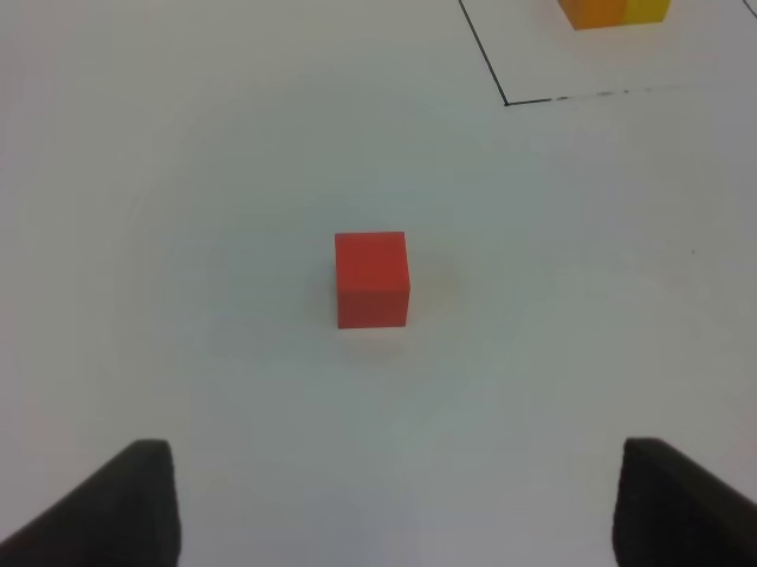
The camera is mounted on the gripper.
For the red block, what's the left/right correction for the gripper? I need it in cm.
Close to 0.9 centimetres to the left.
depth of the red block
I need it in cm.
38.7 centimetres, roughly.
